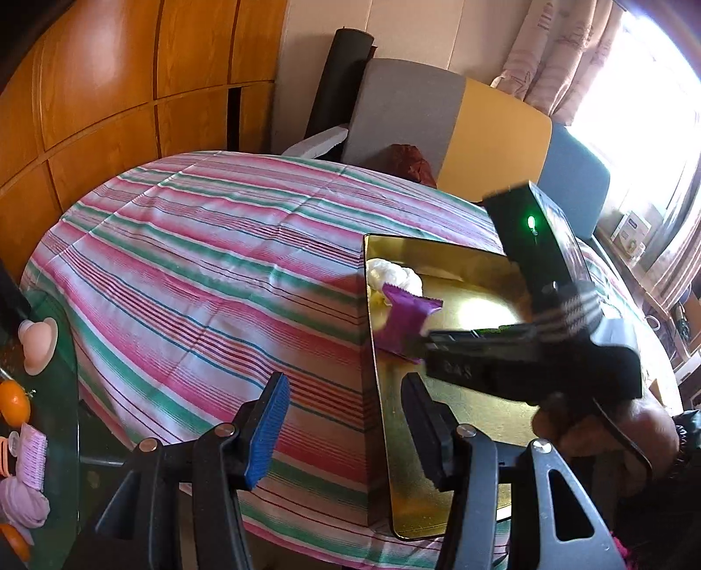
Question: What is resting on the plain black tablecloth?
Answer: The tablecloth is not plain black; it has pink, green and white stripes, and a gold-coloured tray rests on it.

Question: What's the camera depth reading for the white crumpled wad at (394,274)? Report lengths in centimeters. Round it. Use a full sentence.
Answer: Relative to the camera, the white crumpled wad at (394,274) sits at a depth of 25 cm.

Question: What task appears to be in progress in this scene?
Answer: Items appear to be being placed into or taken out of a container on the table with hand-held grippers.

Question: which one closer to camera, the shiny gold tray at (465,412) or the striped cloth at (197,263)? Use a full sentence.
Answer: Between the shiny gold tray at (465,412) and the striped cloth at (197,263), the lens is nearest to the shiny gold tray.

Question: distance from camera to the point at (179,138)? Report lengths in centimeters. Round it. Use a full sentence.
Answer: The point at (179,138) has a depth from the camera of 67 cm.

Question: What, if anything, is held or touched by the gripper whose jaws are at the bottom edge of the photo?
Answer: Nothing visible.

